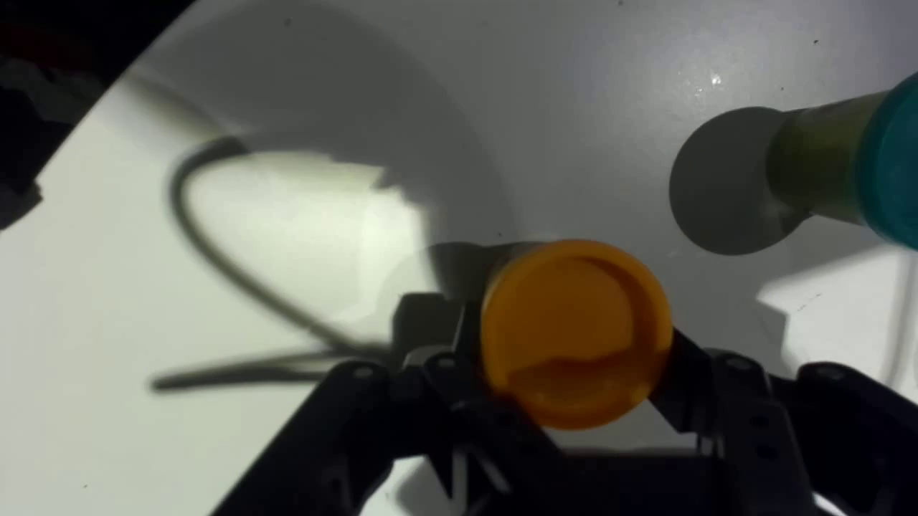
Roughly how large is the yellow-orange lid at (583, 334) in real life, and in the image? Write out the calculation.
True span ≈ 5.1 cm
Edges: (481, 334), (671, 334)
Span in pixels = 671 - 481 = 190 px
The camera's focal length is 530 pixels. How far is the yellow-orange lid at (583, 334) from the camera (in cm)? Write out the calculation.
Distance from the camera = focal length × true span / span in pixels = 530 × 5.1 / 190 = 14.2 cm
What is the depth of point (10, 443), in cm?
19.6
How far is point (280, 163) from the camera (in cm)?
18.1
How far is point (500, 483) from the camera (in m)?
0.084
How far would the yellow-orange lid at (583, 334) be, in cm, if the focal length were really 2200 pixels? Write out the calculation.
Distance from the camera = focal length × true span / span in pixels = 2200 × 5.1 / 190 = 59.1 cm
